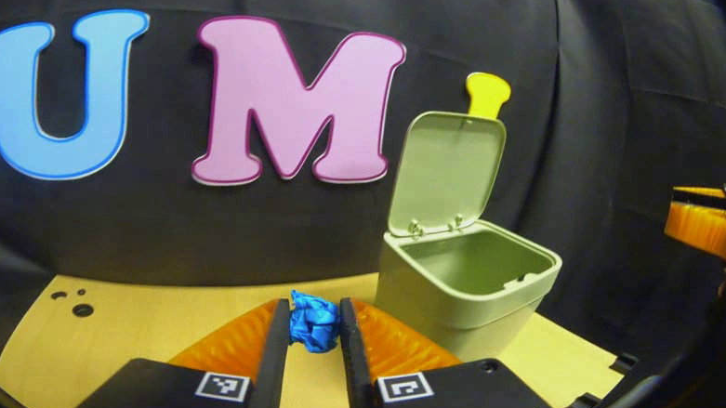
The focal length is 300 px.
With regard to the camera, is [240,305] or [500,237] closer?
[500,237]

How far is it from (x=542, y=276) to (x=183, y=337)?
57.0 centimetres

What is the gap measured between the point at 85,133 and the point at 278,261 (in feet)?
1.452

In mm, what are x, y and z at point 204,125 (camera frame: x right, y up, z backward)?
(-232, 130, -380)

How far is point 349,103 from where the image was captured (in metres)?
0.455

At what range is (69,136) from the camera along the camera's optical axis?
27.5 centimetres

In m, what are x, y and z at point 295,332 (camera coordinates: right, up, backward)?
(-0.028, -0.069, -0.124)

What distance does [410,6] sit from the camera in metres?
0.445

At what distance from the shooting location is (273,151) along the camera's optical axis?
0.441 meters

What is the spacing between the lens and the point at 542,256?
13.73 inches

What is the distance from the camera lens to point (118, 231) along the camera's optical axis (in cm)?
39.7

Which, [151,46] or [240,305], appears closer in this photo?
[151,46]

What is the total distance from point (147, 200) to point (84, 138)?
16.1 centimetres

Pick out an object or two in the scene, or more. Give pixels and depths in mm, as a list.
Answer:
- blue crumpled paper [313,322]: 129 mm
- wooden desktop [134,333]: 382 mm
- pale green bin [467,286]: 496 mm

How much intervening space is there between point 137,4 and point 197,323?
0.647 metres

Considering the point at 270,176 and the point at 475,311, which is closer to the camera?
the point at 475,311

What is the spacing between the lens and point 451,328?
10.57 inches

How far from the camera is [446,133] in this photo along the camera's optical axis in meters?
0.379
